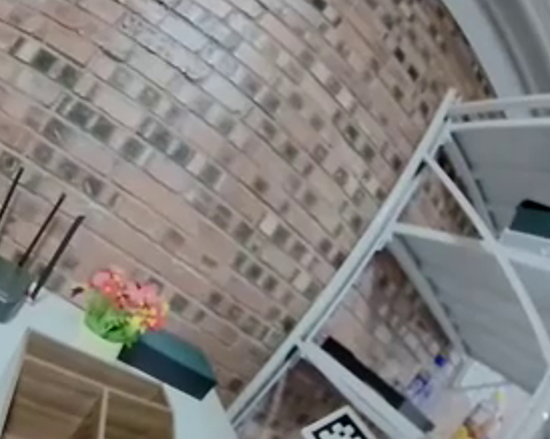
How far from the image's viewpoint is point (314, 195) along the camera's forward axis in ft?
2.85

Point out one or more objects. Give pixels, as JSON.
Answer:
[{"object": "brick wall", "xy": [163, 13]}]

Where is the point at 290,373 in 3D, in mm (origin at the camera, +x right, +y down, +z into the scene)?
(72, 469, 898)

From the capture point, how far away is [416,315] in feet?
3.76

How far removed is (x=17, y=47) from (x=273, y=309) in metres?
0.92

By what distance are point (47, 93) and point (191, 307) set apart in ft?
2.02

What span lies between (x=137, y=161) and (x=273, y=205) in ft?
1.16

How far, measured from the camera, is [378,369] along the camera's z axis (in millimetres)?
1093

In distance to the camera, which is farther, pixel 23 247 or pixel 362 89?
pixel 362 89

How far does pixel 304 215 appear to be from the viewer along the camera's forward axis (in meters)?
0.86

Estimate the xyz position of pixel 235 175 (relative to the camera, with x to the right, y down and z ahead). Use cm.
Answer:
(-9.1, -10.8, 75.7)

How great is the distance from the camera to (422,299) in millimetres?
1151

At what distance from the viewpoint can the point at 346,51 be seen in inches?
35.33

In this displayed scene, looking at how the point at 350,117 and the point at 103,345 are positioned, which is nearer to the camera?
the point at 103,345

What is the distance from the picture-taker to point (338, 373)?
2.200 ft

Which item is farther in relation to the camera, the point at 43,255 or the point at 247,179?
the point at 247,179

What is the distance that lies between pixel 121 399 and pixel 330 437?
0.759 ft

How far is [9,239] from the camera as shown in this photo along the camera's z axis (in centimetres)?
49.8
